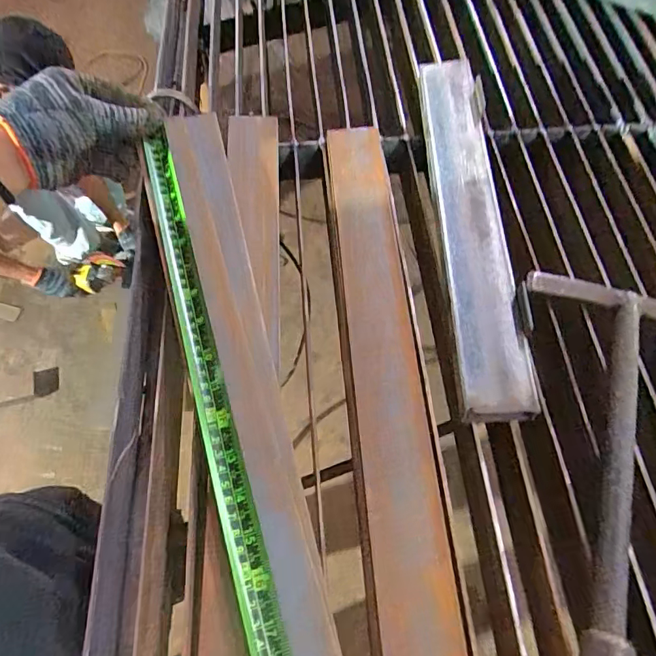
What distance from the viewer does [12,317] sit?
5.359ft

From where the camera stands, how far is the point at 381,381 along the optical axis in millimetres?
353

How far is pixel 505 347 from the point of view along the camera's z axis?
34.0 cm

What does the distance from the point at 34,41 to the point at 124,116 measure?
0.830m

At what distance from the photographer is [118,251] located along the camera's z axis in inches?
65.87

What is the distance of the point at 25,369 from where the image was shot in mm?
1543

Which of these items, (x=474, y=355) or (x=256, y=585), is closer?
(x=256, y=585)

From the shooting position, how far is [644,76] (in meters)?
0.532

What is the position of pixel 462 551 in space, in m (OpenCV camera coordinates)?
(0.110, 0.182, 0.385)

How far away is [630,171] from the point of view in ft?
1.594

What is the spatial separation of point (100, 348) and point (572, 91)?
1.541m

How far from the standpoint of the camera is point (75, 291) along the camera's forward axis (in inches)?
53.79

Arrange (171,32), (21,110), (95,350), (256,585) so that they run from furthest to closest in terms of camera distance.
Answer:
(95,350), (171,32), (21,110), (256,585)

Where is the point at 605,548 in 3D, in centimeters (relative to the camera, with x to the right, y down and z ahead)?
(17.2, 13.7, 29.4)

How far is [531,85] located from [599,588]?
1.579ft

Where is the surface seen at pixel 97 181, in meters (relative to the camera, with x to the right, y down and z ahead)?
(-0.725, -0.462, 1.490)

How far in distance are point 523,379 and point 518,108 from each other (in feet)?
1.060

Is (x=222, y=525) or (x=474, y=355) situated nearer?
(x=222, y=525)

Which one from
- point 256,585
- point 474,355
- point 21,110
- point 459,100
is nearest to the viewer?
point 256,585

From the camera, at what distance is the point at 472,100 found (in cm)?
44.8

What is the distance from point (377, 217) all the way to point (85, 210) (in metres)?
1.548

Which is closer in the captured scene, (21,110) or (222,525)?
(222,525)

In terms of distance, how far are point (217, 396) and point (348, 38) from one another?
77.4 centimetres
